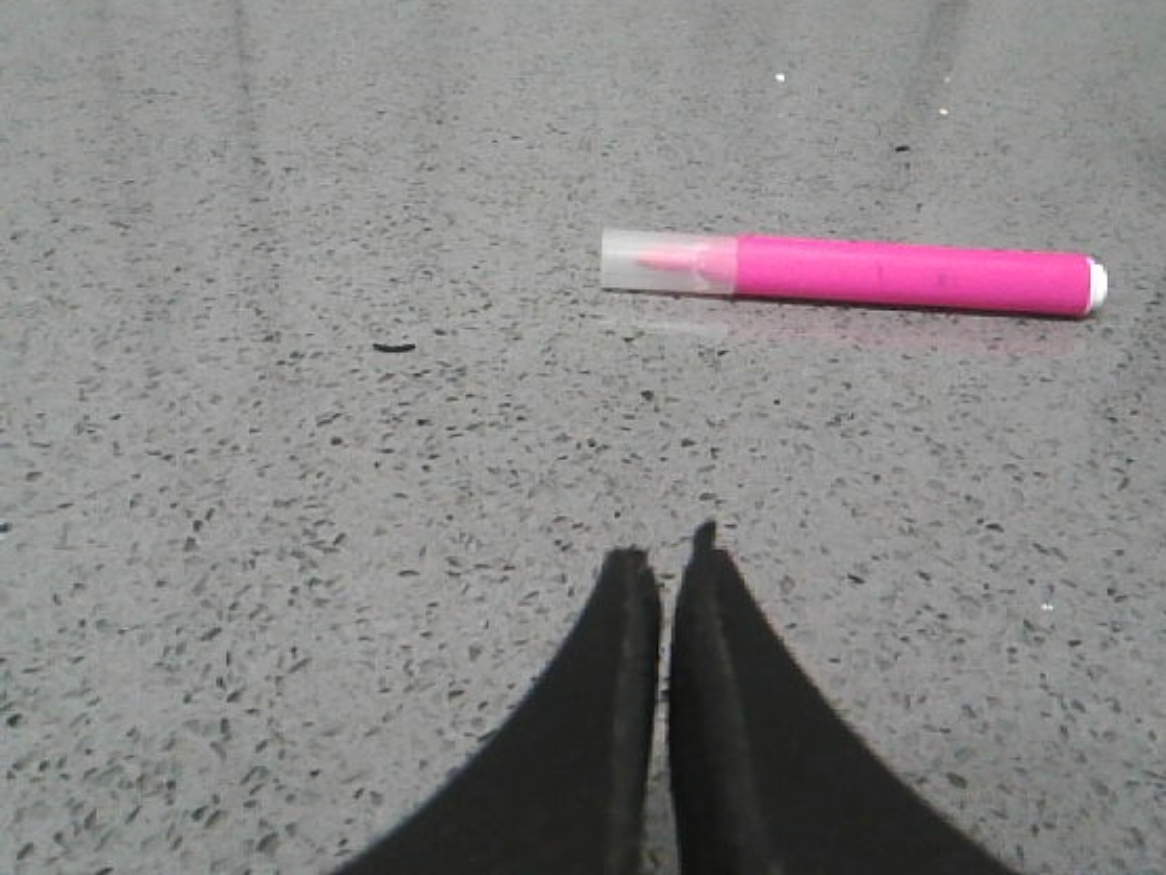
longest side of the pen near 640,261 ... 129 millimetres
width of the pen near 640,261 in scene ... 15 millimetres
